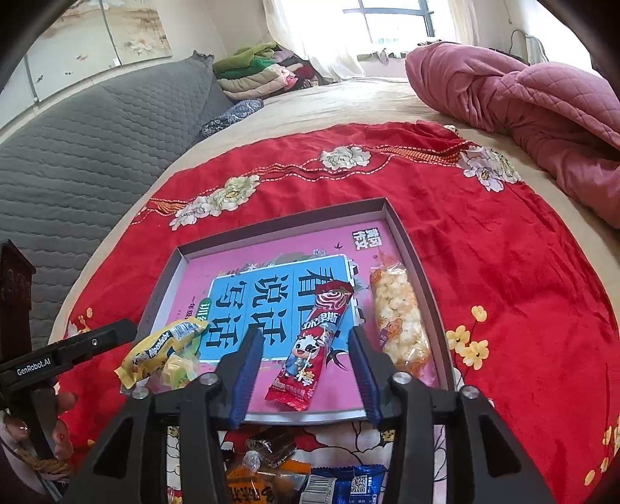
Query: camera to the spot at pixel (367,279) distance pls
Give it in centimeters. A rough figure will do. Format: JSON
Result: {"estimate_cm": 23}
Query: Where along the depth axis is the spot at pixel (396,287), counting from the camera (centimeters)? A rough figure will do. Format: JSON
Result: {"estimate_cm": 16}
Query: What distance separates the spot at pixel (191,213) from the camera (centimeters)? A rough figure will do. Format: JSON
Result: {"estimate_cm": 43}
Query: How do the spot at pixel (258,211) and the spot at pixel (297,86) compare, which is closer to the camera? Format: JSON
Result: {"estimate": "spot at pixel (258,211)"}
